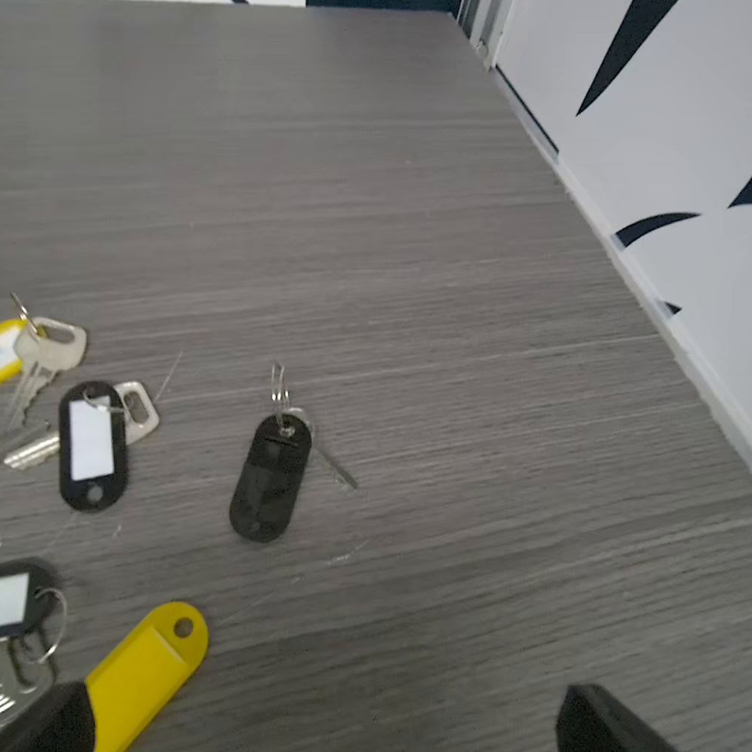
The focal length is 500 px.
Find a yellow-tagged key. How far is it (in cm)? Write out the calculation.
Position in the image: (148, 680)
Edges: (106, 659), (163, 707)
Span in pixels = sqrt((163 - 106)^2 + (707 - 659)^2) = 75 px
Physical span: about 2.2 cm
Distance from the camera = focal length * physical span / span in pixels = 500 * 2.2 / 75 = 14.7 cm
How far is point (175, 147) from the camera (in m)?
0.29
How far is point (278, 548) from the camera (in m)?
0.18
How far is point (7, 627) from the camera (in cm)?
14.9
